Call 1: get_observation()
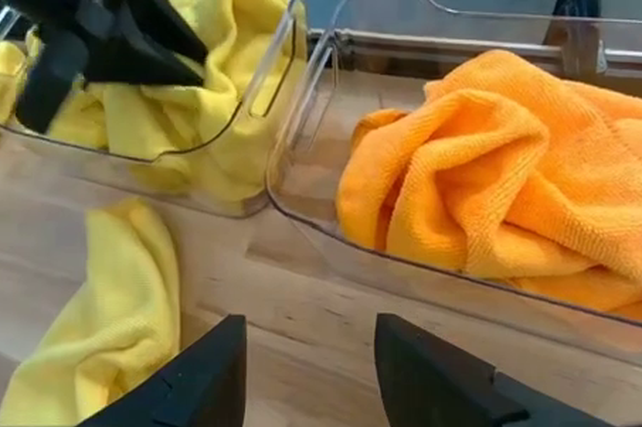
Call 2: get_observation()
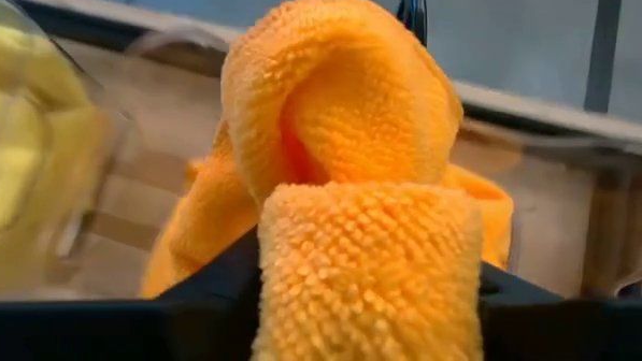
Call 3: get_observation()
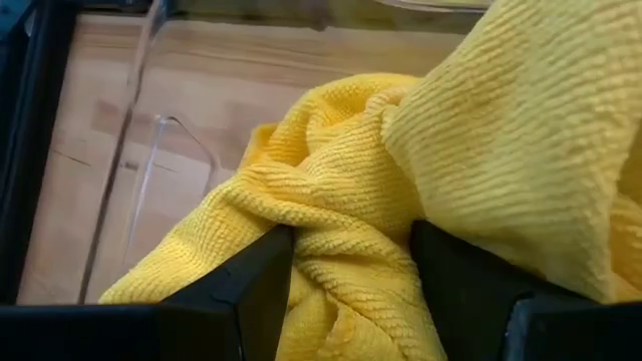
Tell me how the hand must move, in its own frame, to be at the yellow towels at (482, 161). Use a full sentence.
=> To touch the yellow towels at (482, 161), the robot must shift its gripper 1.0 inches to the right, 1.3 inches up and 0.9 inches back.
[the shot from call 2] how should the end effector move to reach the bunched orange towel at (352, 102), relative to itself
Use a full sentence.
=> Relative to the gripper's fingertips, the bunched orange towel at (352, 102) is positioned 0.1 inches to the right, 1.6 inches up and 0.3 inches back.
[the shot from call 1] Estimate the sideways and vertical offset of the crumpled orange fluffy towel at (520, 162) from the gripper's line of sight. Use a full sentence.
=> The gripper is lined up with the crumpled orange fluffy towel at (520, 162) once it moves 4.3 inches to the right and 0.8 inches up.
